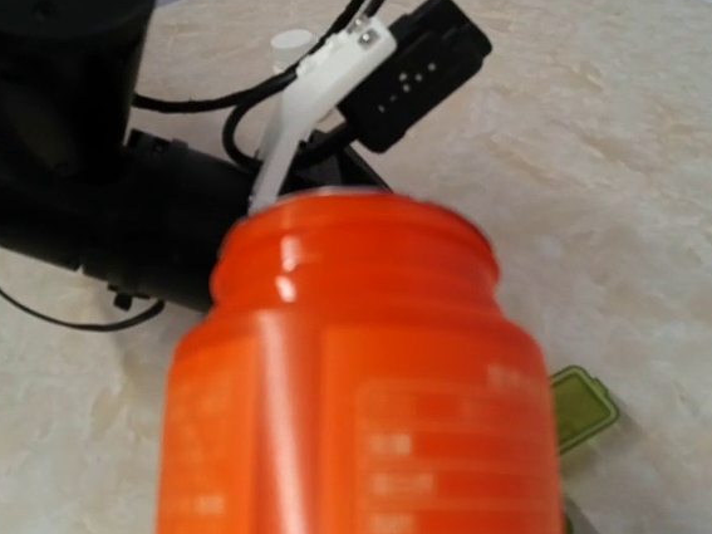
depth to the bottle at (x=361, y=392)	0.062 m
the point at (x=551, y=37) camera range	0.496 m
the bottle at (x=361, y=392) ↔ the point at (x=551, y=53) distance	0.475 m
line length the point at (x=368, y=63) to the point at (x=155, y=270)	0.098 m
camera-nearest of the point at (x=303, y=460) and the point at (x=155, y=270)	the point at (x=303, y=460)
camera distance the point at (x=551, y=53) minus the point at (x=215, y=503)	0.412 m
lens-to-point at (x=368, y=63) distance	0.190 m
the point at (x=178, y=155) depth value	0.216 m
